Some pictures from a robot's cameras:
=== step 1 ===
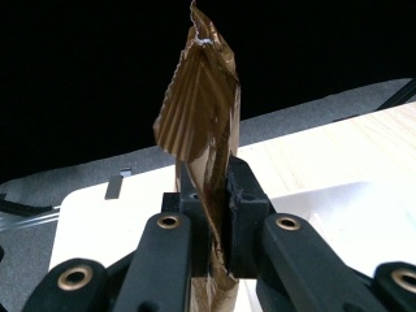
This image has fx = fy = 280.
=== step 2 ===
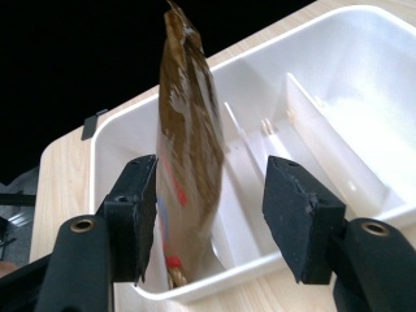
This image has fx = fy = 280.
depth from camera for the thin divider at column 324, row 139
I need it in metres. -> 0.23 meters
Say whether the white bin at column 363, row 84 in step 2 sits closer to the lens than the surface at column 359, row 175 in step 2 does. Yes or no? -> no
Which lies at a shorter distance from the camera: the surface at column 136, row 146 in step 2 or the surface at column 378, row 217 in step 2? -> the surface at column 378, row 217 in step 2
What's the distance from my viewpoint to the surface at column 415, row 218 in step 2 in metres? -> 0.19 meters
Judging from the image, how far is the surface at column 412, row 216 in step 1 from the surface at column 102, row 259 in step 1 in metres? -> 0.33 meters
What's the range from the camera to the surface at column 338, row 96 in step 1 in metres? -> 1.39 meters
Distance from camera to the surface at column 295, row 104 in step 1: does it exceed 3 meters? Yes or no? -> no
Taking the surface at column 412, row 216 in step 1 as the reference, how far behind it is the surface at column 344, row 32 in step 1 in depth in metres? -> 0.87 meters
